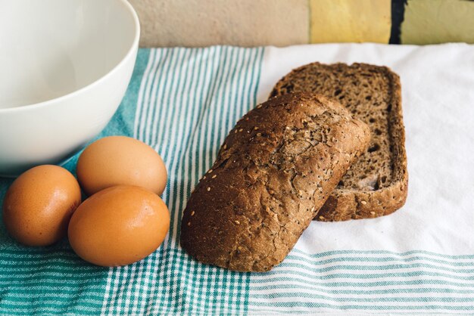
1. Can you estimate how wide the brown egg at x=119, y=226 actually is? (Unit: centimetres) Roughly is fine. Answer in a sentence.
To grasp the brown egg at x=119, y=226, the gripper must open about 4 centimetres.
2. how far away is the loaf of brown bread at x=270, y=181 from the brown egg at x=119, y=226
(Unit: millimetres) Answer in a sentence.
Measured in 3D, the distance from the brown egg at x=119, y=226 to the loaf of brown bread at x=270, y=181 is 90 millimetres.
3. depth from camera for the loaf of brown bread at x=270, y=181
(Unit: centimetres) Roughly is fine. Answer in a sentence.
The z-distance from the camera to the loaf of brown bread at x=270, y=181 is 53 centimetres.
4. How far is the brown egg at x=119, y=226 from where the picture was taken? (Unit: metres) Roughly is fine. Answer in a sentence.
Looking through the camera, the brown egg at x=119, y=226 is about 0.50 metres away.
